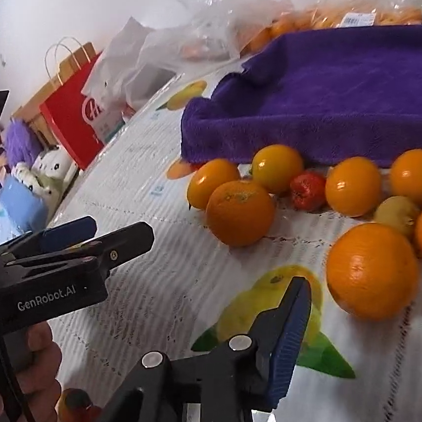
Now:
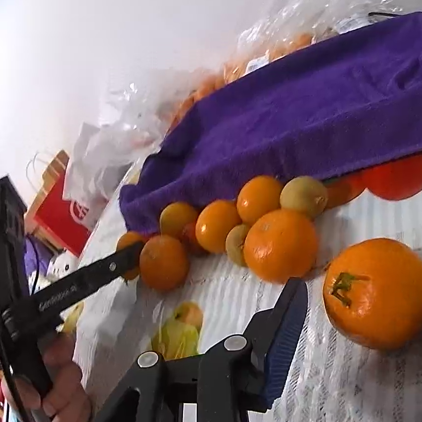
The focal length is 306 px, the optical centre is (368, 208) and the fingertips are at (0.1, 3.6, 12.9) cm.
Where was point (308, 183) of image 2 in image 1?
out of view
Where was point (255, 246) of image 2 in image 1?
out of view
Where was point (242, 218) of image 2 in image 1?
[397, 189]
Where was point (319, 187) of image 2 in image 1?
out of view
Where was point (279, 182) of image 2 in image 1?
out of view
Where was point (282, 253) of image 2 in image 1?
out of view
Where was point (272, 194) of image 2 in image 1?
out of view
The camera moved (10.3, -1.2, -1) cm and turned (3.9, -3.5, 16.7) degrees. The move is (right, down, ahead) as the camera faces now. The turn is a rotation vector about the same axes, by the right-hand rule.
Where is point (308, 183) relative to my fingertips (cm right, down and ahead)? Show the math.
Same point in image 1: out of view, so can't triangulate
Depth by eye: about 17.3 cm
Right of the camera = (x - centre x) * depth / focal length = (308 - 368) * 17.3 / 306 = -3.4 cm
Down from the camera = (y - centre y) * depth / focal length = (183 - 208) * 17.3 / 306 = -1.4 cm
From the fingertips = (right, down, depth) - fingertips = (-3.4, -1.4, 17.3) - (0.1, 3.6, 12.9) = (-3.5, -5.0, 4.4) cm
Would the fingertips close on that exact spot? no
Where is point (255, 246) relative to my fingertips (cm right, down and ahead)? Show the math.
Same point in image 1: out of view, so can't triangulate
Depth by eye: about 14.5 cm
Right of the camera: about -5.7 cm
Down from the camera: about 1.9 cm
From the fingertips = (right, down, depth) - fingertips = (-5.7, 1.9, 14.5) - (0.1, 3.6, 12.9) = (-5.8, -1.7, 1.6) cm
Would the fingertips close on that exact spot? no
